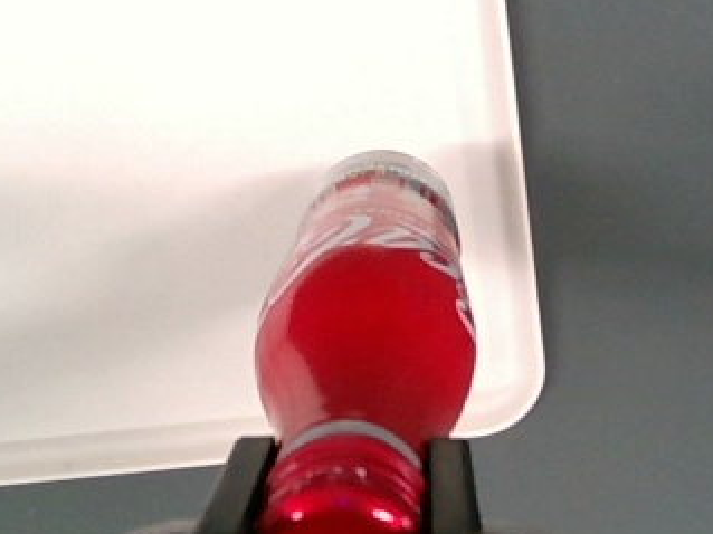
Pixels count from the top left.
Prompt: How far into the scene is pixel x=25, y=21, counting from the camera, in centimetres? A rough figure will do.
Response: Around 36 cm.

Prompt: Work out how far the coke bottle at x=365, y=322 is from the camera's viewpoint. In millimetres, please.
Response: Around 188 mm.

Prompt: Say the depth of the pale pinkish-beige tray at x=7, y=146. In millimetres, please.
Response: Around 381 mm.

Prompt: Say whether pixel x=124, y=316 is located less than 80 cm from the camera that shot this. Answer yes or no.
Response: Yes.

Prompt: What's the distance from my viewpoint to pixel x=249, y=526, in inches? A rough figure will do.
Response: Around 5 in.

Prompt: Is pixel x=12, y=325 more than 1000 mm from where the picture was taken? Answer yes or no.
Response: No.

